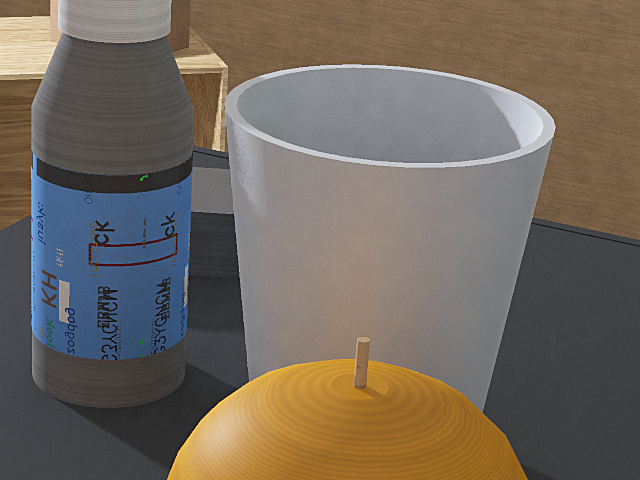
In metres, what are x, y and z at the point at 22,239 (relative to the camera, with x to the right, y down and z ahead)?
(-0.103, 0.000, 0.579)

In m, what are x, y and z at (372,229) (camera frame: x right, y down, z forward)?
(0.012, -0.002, 0.386)

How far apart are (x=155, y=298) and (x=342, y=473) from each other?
0.529ft

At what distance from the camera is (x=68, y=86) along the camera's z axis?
0.441m

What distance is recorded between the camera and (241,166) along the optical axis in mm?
403

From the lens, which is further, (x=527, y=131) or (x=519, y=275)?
(x=519, y=275)

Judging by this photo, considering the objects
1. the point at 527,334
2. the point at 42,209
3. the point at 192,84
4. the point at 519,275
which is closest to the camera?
the point at 42,209

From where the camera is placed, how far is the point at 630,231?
4219 millimetres

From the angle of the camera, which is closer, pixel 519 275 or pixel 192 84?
pixel 519 275

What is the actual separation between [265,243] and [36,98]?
0.089 m

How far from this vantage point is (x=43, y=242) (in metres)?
0.458

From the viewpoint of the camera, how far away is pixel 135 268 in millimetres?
455

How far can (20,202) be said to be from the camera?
2018mm

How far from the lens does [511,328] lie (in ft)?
1.756

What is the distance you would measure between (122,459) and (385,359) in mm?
84

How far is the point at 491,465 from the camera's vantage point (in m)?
0.325

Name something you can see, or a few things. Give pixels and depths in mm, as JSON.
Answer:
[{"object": "bottle", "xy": [111, 207], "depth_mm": 447}]

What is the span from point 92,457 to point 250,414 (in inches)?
4.99
